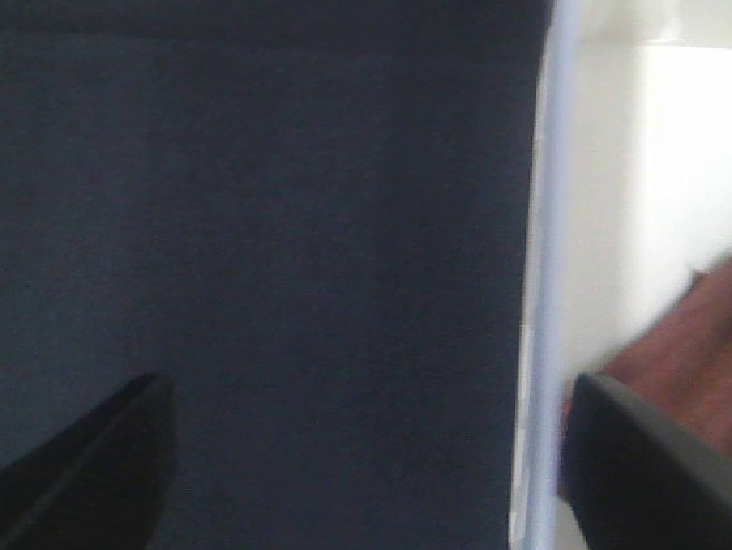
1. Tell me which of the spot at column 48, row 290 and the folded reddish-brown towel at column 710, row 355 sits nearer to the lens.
the folded reddish-brown towel at column 710, row 355
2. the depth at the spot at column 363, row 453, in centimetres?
40.1 centimetres
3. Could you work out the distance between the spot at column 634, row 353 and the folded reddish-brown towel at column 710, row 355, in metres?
0.040 metres
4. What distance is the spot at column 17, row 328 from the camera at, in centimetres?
44.0 centimetres
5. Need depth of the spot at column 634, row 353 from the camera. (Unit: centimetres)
38.1 centimetres
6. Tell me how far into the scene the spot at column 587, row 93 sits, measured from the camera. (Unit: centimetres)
39.6 centimetres
